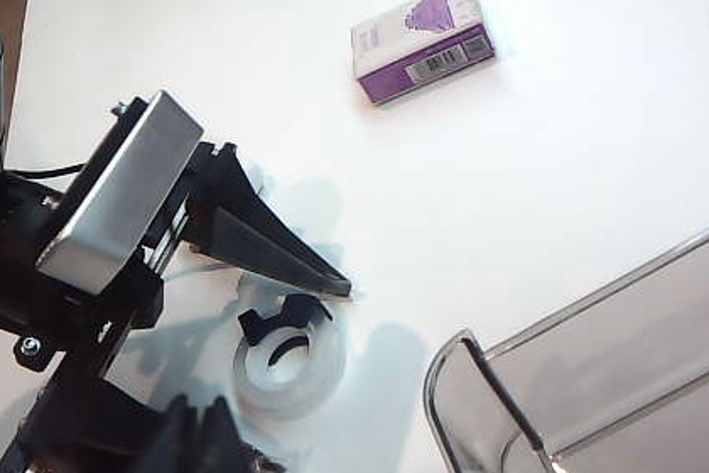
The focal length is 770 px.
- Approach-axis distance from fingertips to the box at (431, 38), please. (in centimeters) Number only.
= 31.2
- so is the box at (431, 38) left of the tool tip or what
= No
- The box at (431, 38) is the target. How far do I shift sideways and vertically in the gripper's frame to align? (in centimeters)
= right: 8.6, down: 9.0
